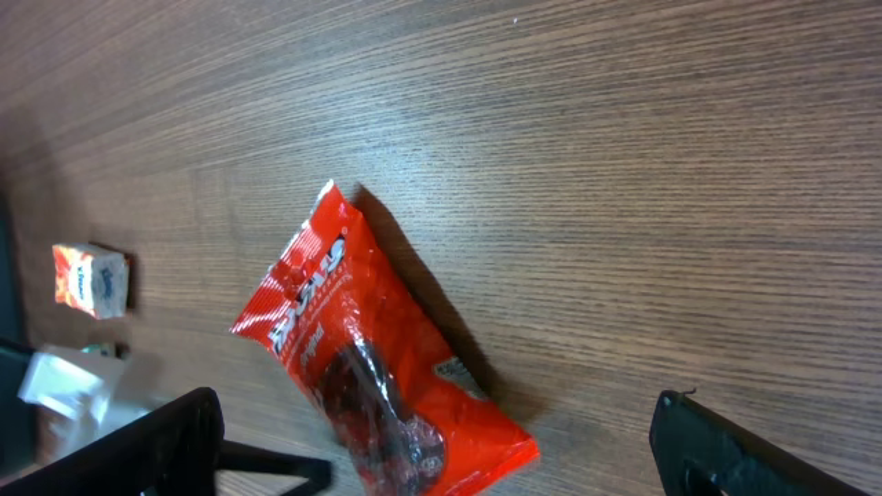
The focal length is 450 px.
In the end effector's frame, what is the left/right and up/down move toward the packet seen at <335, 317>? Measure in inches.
1.9 in to the left, then 1.9 in down
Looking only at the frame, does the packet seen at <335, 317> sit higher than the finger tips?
yes
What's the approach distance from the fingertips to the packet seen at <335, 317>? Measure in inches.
about 4.3 in
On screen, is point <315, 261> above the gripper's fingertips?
yes
